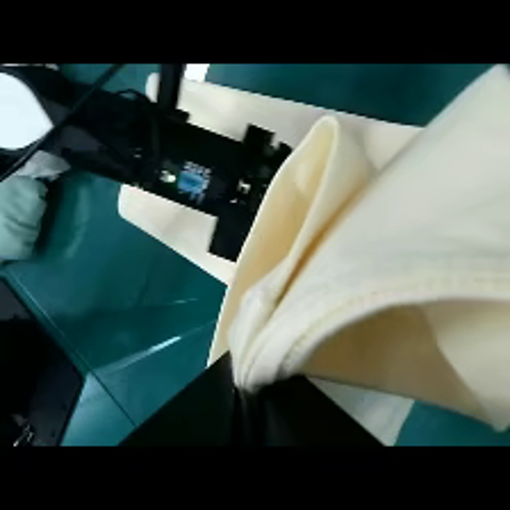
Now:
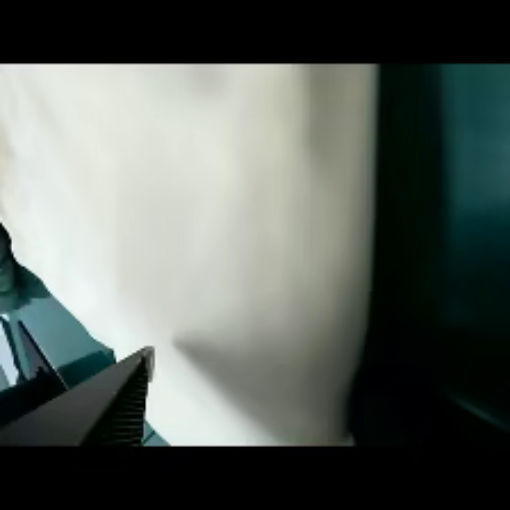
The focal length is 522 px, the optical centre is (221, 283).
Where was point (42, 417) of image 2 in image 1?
on the gripper
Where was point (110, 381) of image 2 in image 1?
on the gripper
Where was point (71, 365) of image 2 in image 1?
[86, 311]
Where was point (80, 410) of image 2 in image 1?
on the gripper
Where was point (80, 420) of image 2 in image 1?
on the gripper
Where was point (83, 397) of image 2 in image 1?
on the gripper
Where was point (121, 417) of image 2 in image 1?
on the gripper
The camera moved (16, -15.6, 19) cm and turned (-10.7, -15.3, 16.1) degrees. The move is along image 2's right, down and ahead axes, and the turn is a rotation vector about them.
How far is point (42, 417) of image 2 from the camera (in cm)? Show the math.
In image 1: it moves with the camera, so can't triangulate
Depth by eye ≈ 11.8 cm
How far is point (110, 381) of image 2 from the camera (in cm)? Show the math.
In image 1: it moves with the camera, so can't triangulate
Depth by eye ≈ 13.8 cm
